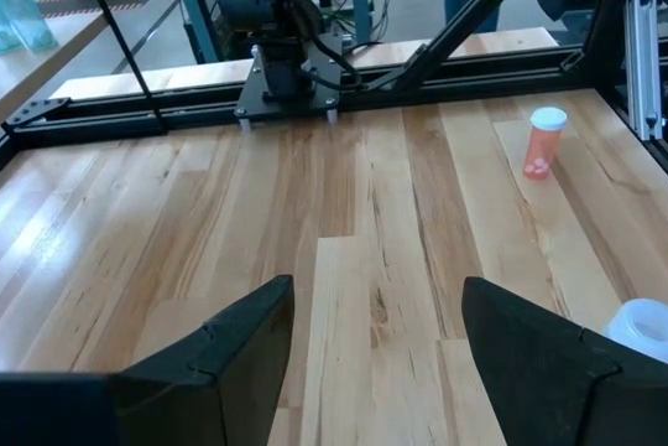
Q: Relative to the gripper's current aim, how far over and up or down is the orange bottle at (549,118)? I need it in inches. Return JSON. Count left and up as positive.
A: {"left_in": -6.4, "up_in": 1.0}
Q: If we only count the gripper's forward direction, how far is the orange bottle at (549,118) from the fingertips? I need it in inches. Return JSON.
A: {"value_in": 10.3}
